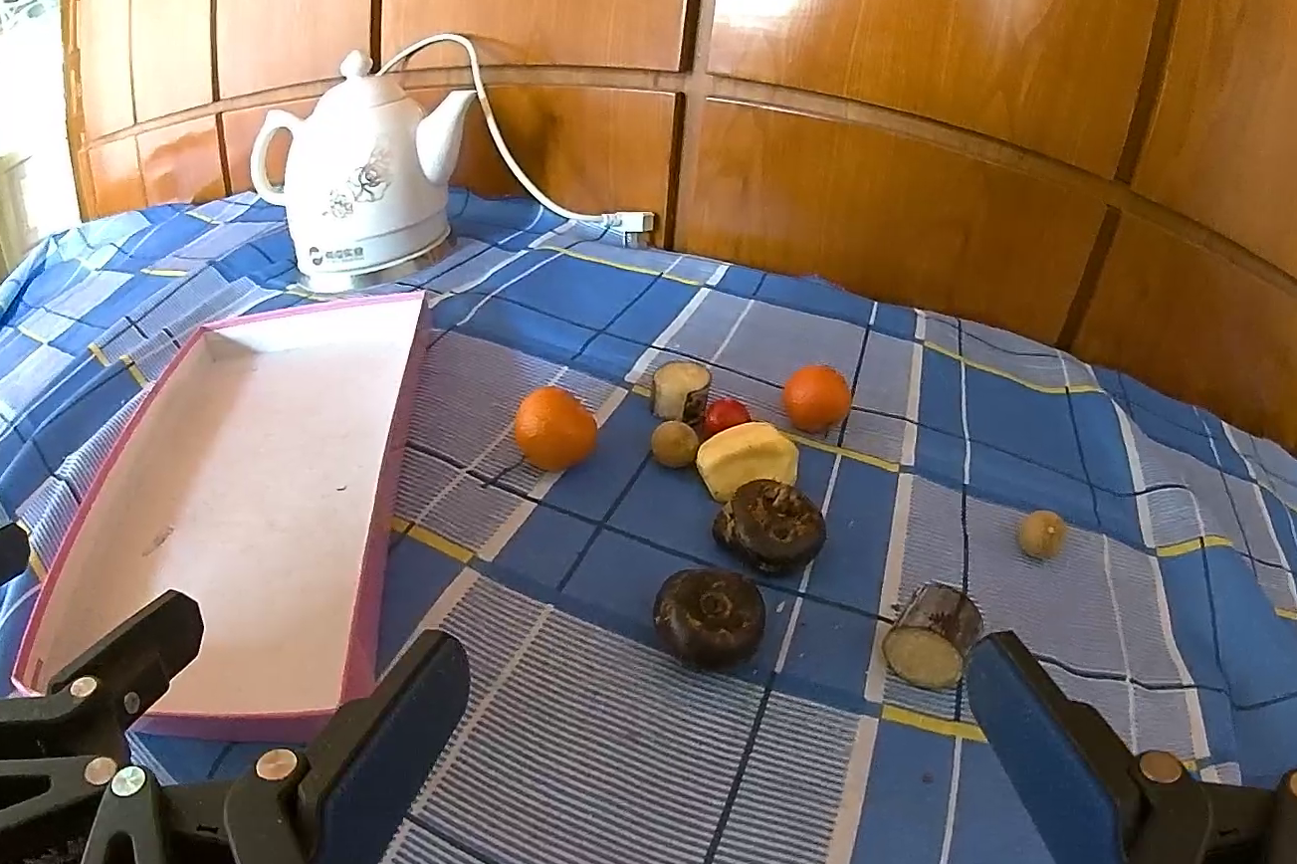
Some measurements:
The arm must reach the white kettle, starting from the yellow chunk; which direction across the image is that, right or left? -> left
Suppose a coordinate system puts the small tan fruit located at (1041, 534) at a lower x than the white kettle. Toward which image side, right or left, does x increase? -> left
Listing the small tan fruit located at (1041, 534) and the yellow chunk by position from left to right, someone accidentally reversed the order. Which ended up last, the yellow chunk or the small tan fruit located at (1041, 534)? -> the yellow chunk
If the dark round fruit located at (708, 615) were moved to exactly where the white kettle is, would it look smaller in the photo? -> yes
